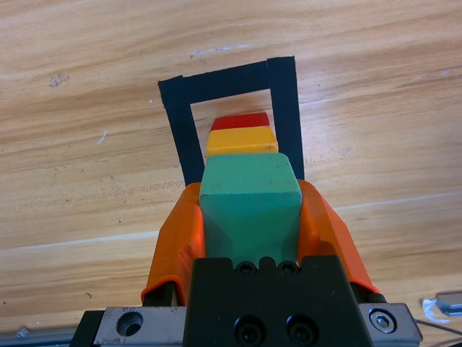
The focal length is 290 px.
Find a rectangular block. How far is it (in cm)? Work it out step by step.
Location: (249, 195)
Edge pixels: (202, 211), (300, 207)
Apparent span = √((300 - 202)² + (211 - 207)²) = 98 px
Actual span ≈ 4.0 cm
Depth = focal length · actual span / apparent span = 290 · 4.0 / 98 = 11.8 cm
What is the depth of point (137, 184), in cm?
25.1
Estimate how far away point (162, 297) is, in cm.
8.5
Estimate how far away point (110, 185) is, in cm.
25.3
